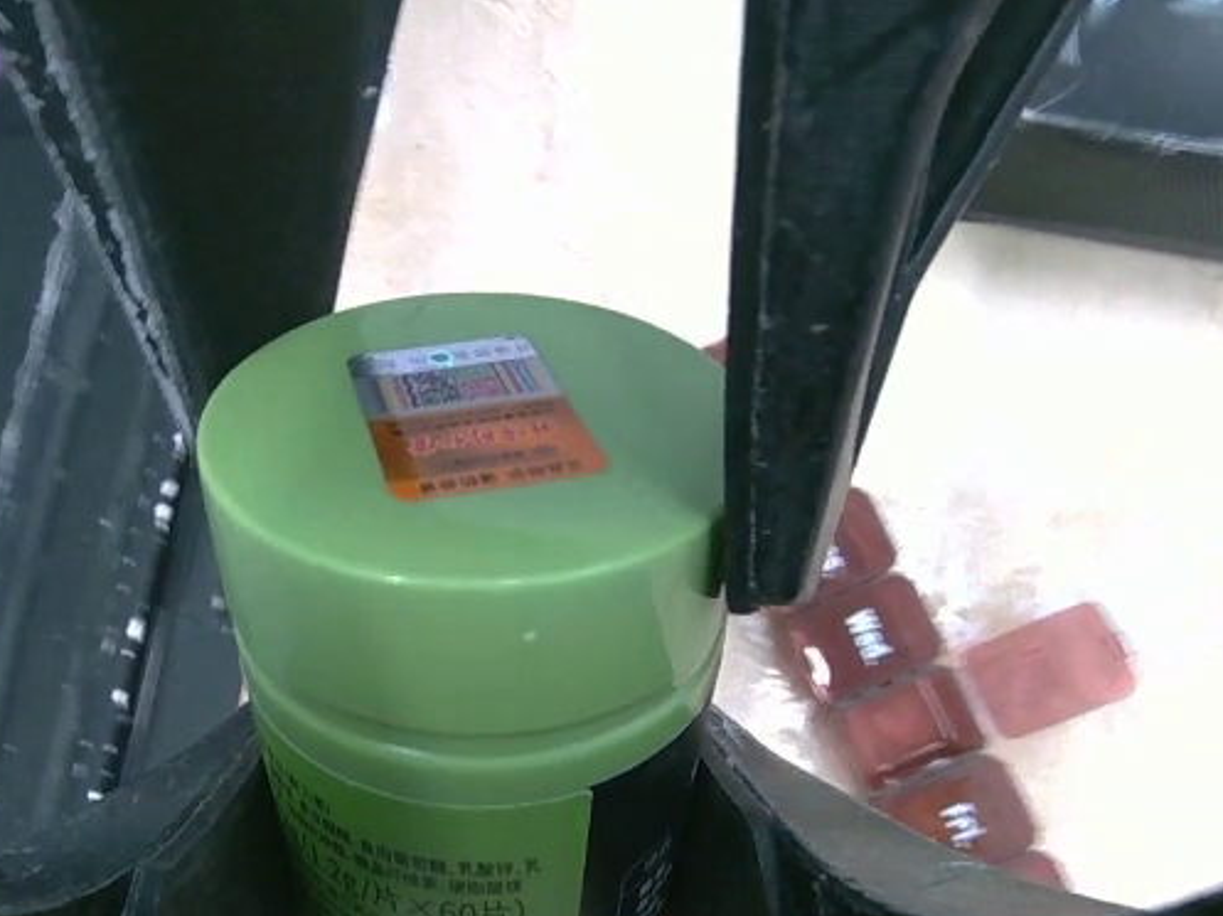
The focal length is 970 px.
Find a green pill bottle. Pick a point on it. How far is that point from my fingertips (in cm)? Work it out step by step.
Where the fingertips would meet: at (485, 698), depth ~ 14.9 cm
Green pill bottle: at (461, 491), depth ~ 7.8 cm
Forward = object depth - fingertip depth = 7.8 - 14.9 = -7.1 cm
Right of the fingertips ~ -0.1 cm
Down from the fingertips ~ -2.5 cm
Total distance = sqrt(forward**2 + right**2 + down**2) = sqrt((-7.1)**2 + (-0.1)**2 + (-2.5)**2) = 7.5 cm
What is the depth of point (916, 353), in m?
0.311
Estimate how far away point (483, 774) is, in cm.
8.4
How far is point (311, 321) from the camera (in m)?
0.104
